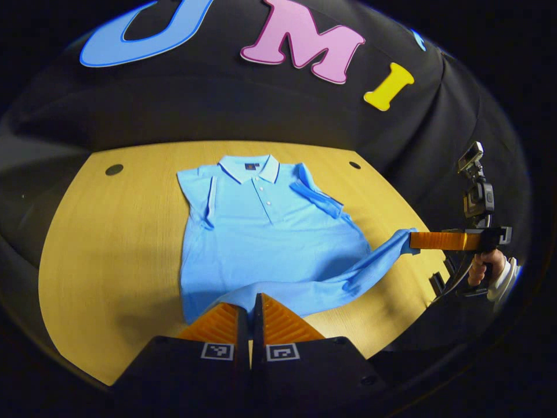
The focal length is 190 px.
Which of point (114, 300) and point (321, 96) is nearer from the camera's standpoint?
point (114, 300)

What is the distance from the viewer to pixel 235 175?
447 millimetres

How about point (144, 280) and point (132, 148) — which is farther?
point (132, 148)

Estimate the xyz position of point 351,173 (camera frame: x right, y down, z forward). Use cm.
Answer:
(27.4, -15.0, 64.4)

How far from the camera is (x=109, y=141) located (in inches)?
13.08

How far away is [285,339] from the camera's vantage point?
0.07m

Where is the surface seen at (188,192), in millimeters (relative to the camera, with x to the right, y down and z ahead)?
(-192, -42, 362)

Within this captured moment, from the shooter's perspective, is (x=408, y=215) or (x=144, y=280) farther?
(x=408, y=215)

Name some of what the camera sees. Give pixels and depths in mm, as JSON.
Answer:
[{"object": "shirt", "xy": [265, 232], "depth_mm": 347}]

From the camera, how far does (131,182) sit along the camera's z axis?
338mm

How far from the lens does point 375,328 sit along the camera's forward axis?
0.814 ft

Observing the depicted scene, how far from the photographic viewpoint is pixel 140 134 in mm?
379

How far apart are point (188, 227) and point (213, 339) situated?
0.889 ft

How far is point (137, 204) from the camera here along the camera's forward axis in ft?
1.00

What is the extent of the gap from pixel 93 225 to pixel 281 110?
1.946ft

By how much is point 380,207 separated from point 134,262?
25.94 inches

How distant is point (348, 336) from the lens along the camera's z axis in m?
0.23

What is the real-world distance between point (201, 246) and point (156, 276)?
0.10m
